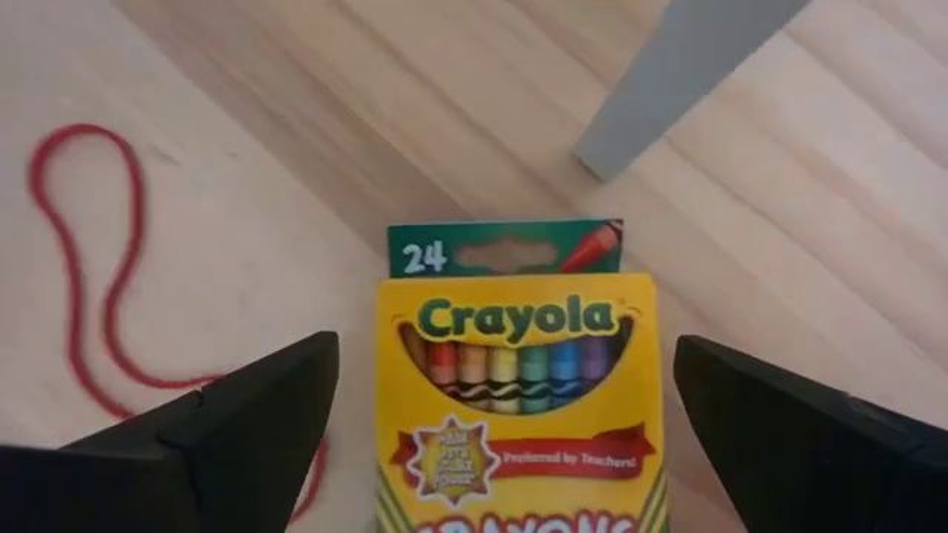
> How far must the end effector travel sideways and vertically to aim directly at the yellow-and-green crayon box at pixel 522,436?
0.2 centimeters right / 2.2 centimeters down
